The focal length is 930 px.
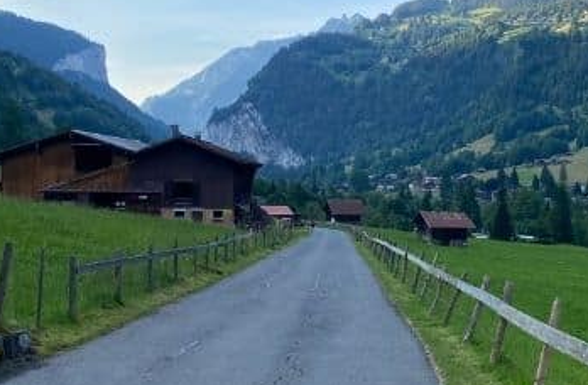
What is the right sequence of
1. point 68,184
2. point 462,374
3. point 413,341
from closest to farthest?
point 462,374 → point 413,341 → point 68,184

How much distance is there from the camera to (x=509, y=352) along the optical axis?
58.7ft

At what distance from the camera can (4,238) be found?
1151 inches

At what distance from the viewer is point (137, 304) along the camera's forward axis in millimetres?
23703

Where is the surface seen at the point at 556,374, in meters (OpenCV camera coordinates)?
(4.46, 3.07, 15.87)

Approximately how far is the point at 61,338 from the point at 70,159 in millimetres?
64239

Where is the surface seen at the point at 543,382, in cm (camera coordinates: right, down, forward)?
(309, 235, 1161)

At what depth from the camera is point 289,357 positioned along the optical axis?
16.5 m

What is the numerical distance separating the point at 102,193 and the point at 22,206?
30615 mm

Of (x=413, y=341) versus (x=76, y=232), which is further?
(x=76, y=232)

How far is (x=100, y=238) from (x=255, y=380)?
23589 mm

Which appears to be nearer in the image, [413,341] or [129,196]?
[413,341]

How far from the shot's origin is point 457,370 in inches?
623

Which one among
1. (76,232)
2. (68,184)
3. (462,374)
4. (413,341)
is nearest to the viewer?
(462,374)

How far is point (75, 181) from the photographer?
7705cm

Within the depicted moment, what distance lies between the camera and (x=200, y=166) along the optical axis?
79917 millimetres

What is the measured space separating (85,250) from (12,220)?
6715 mm

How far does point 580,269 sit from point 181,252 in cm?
4971

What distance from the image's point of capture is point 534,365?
1596cm

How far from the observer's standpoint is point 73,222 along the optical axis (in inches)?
1645

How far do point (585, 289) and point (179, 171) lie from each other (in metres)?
39.1

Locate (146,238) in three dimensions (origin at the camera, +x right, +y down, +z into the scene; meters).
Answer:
(-6.48, 2.02, 40.91)
